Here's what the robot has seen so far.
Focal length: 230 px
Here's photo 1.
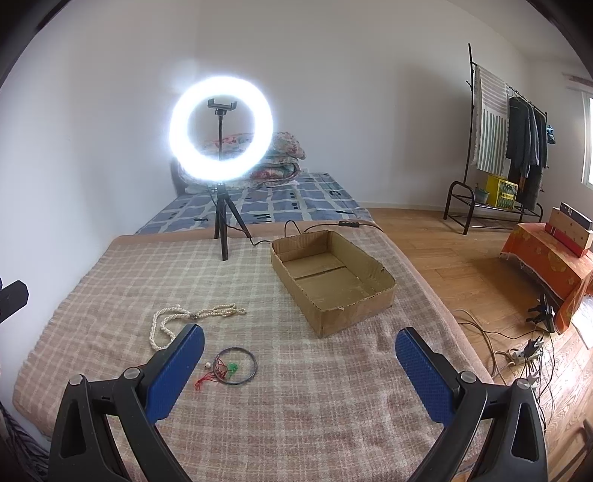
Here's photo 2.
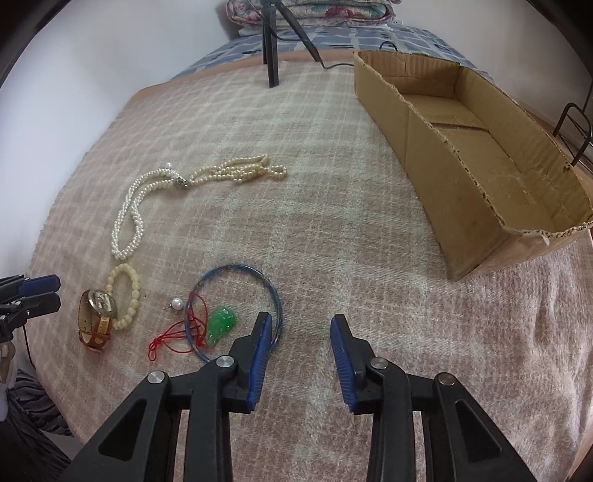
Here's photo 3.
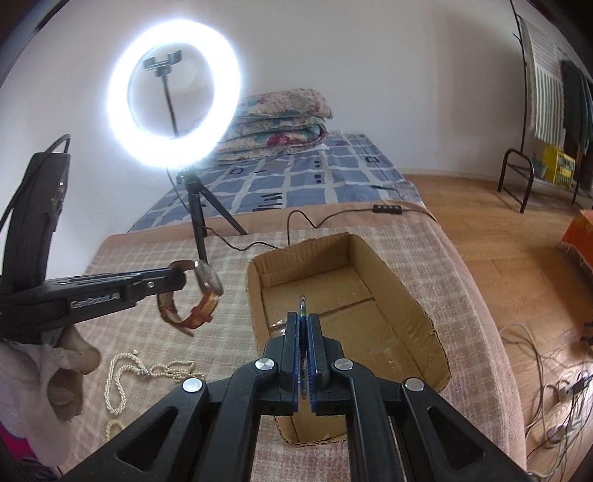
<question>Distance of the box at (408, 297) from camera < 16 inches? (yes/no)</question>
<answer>Yes.</answer>
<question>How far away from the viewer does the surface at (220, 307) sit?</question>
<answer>Around 13.6 inches.</answer>
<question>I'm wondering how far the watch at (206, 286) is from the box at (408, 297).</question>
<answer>Around 8.4 inches.</answer>
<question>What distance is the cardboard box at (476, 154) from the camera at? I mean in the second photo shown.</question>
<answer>Around 6.7 inches.</answer>
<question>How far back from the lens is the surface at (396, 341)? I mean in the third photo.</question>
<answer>Around 9.8 inches.</answer>
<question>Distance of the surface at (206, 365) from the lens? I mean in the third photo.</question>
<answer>Around 10.3 inches.</answer>
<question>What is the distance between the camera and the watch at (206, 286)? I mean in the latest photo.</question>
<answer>Around 6.0 inches.</answer>
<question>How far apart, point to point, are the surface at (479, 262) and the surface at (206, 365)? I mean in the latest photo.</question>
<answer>Around 40.5 inches.</answer>
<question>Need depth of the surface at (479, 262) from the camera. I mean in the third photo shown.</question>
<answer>Around 29.7 inches.</answer>
